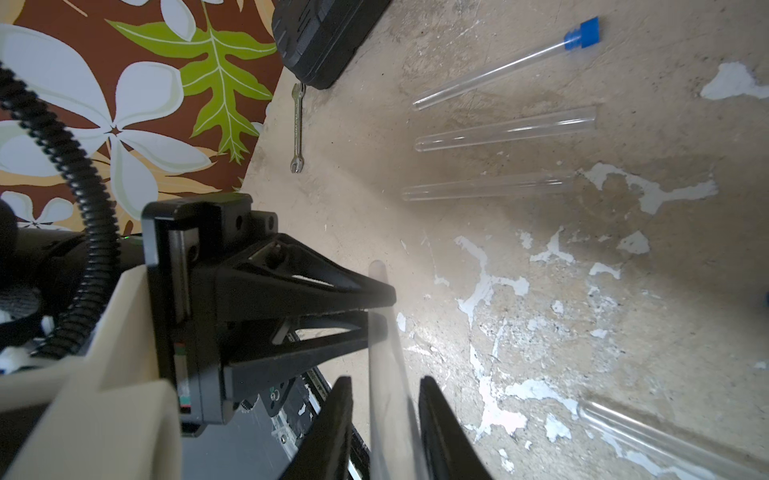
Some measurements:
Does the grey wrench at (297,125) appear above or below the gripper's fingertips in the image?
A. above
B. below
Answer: A.
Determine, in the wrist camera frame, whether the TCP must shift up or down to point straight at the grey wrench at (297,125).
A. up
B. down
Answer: A.
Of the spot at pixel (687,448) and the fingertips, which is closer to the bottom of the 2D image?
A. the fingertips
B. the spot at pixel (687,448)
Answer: B.
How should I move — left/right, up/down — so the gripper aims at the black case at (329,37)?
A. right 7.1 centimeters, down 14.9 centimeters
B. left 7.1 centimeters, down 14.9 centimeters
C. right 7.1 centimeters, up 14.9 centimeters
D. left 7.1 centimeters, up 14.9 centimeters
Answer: D.
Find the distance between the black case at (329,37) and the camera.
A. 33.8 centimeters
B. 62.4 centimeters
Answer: A.
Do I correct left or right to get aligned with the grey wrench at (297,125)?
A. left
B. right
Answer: A.
